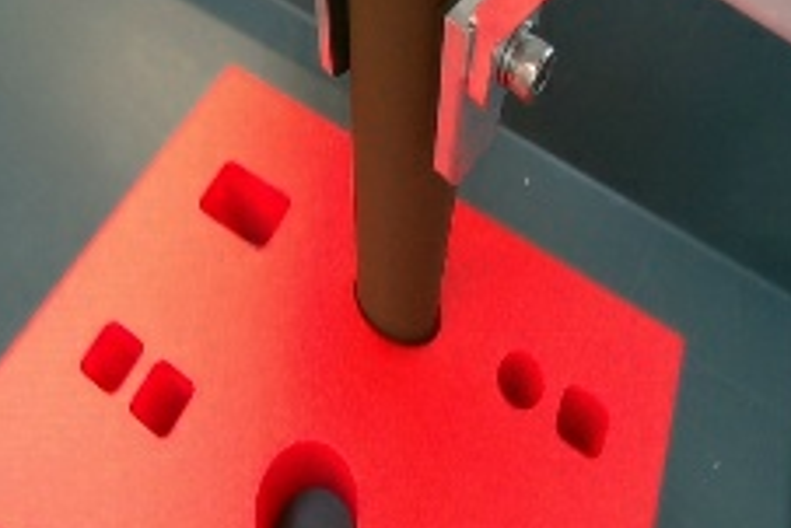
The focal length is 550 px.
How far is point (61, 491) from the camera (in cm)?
18.4
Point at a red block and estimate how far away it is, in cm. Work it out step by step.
Location: (208, 361)
Opposite edges: (1, 361), (677, 361)
Apparent span = 677 - 1 = 676 px
Physical span ≈ 26.2 cm
Depth = focal length × physical span / apparent span = 550 × 26.2 / 676 = 21.3 cm
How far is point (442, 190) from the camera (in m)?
0.166
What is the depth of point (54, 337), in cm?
20.8
